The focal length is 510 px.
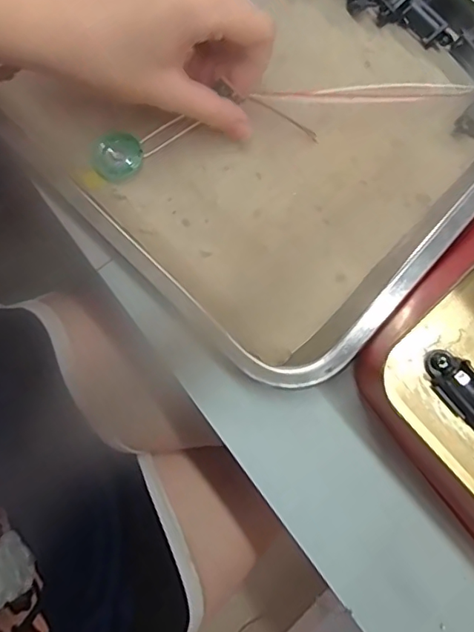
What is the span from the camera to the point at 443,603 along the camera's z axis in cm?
28.8

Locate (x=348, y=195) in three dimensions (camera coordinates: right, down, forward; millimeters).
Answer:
(66, -73, 290)

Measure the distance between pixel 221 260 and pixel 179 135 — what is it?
7.9cm

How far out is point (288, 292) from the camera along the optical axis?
290mm

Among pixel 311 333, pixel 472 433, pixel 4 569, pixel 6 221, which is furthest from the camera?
pixel 6 221

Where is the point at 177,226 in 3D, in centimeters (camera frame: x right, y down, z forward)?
(-3.4, -5.4, 29.3)

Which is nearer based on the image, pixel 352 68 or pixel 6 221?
pixel 352 68

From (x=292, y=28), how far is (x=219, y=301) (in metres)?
0.178

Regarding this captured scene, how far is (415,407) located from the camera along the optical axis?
0.227 meters

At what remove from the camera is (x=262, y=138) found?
0.287m

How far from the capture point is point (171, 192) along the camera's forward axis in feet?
0.964

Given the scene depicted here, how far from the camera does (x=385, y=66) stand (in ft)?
0.951

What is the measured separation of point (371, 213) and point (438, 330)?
9.1 cm

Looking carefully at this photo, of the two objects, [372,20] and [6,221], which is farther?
[6,221]

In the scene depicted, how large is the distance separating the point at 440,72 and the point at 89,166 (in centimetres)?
22.2

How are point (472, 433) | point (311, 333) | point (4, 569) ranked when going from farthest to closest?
point (4, 569)
point (311, 333)
point (472, 433)

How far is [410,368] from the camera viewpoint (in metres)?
0.228

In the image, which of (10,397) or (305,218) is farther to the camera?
(10,397)

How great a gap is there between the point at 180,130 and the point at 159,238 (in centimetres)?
6.7

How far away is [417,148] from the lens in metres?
0.289

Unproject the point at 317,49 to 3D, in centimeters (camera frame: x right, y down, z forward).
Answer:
(5.0, -16.8, 29.2)

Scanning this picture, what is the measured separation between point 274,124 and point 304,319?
11.4 cm

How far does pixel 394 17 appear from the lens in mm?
281
